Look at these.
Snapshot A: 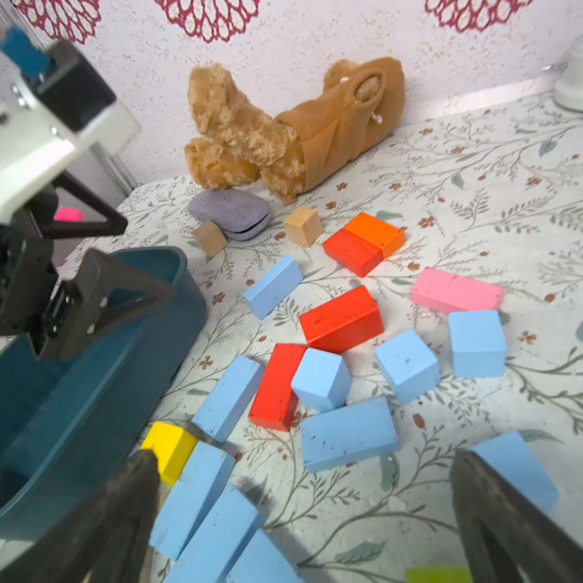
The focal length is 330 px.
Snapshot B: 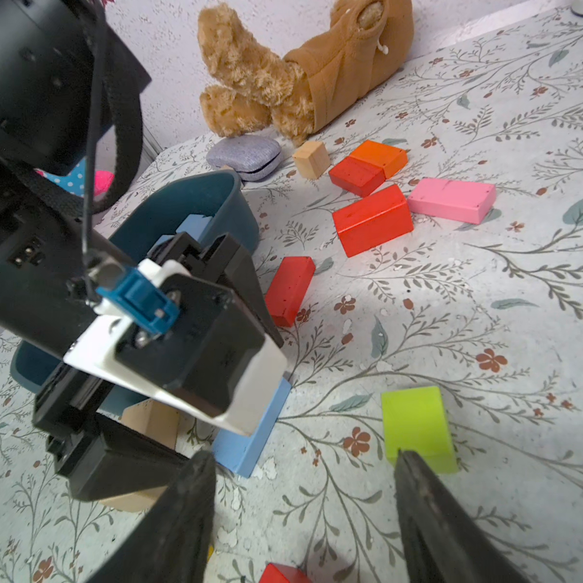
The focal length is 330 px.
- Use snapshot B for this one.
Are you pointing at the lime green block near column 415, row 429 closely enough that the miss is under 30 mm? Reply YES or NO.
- NO
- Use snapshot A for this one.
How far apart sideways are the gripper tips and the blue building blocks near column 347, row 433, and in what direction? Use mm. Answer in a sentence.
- To line the gripper up with the blue building blocks near column 347, row 433, it needs to move 25 mm right.
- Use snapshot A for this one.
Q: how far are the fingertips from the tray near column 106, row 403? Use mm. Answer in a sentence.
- The tray near column 106, row 403 sits 211 mm from the gripper's fingertips.
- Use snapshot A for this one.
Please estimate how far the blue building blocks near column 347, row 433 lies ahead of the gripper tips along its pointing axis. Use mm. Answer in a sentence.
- The approach-axis offset between the TCP and the blue building blocks near column 347, row 433 is 84 mm.
